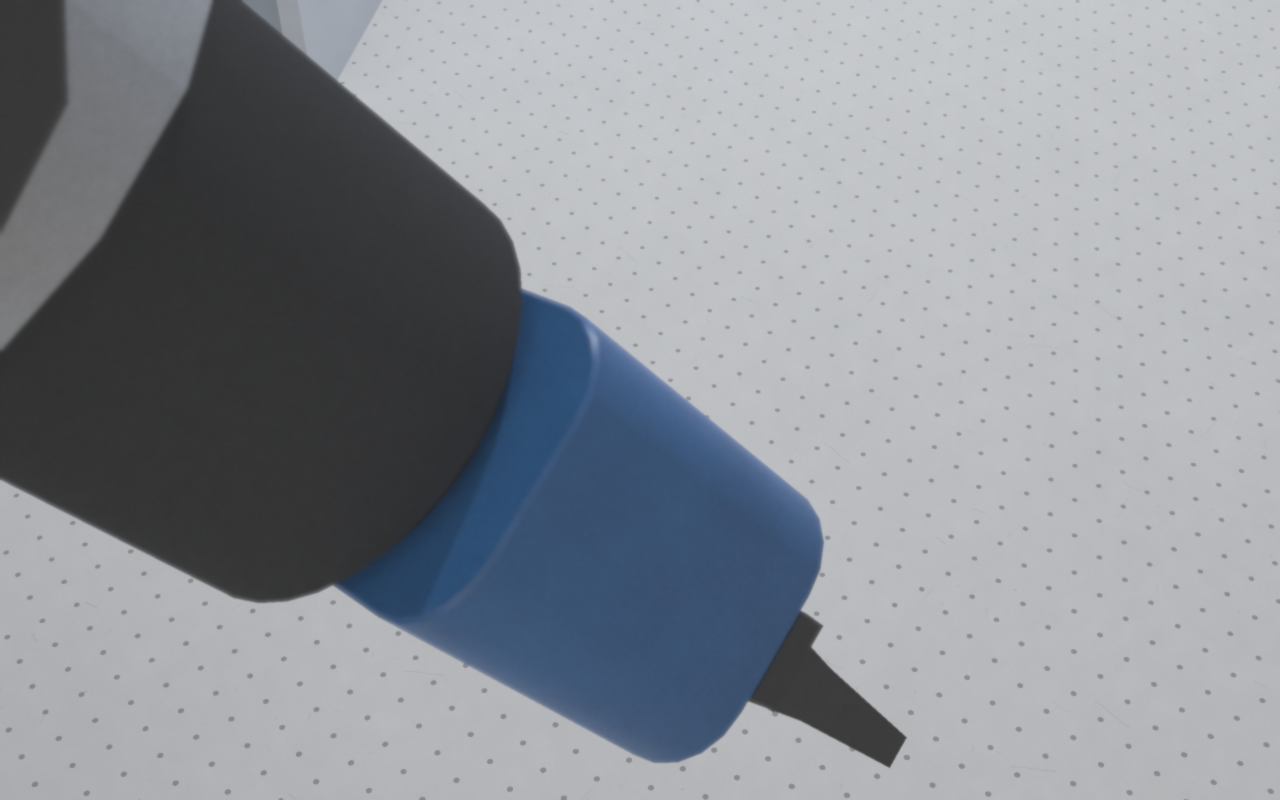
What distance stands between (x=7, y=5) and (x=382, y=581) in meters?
0.100

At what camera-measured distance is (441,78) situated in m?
0.892

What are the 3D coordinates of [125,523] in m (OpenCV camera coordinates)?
(-0.064, 0.015, 0.206)

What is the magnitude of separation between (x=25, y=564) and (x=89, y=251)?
519 millimetres

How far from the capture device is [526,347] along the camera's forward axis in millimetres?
222

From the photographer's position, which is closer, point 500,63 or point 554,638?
point 554,638

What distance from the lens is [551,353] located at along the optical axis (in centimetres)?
21.9

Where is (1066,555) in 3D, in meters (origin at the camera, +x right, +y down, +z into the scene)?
(0.168, 0.061, 0.654)

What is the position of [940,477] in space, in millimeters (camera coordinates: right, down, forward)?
(124, 32, 684)

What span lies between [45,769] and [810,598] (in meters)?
0.286

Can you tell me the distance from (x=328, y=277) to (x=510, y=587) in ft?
0.151

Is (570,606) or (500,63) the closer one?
(570,606)

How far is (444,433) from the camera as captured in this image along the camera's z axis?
0.210m

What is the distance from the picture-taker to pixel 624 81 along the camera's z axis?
2.918 feet

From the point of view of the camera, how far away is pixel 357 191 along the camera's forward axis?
200 mm

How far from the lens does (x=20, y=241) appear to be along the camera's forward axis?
0.535 ft

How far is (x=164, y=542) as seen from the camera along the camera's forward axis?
210mm

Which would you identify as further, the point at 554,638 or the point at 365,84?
the point at 365,84

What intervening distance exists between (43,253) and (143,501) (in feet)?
0.144

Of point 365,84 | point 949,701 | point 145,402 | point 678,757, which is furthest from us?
point 365,84

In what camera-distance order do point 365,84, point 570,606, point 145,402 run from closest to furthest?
point 145,402 < point 570,606 < point 365,84

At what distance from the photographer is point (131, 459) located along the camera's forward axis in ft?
0.632

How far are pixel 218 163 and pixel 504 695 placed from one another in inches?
17.56
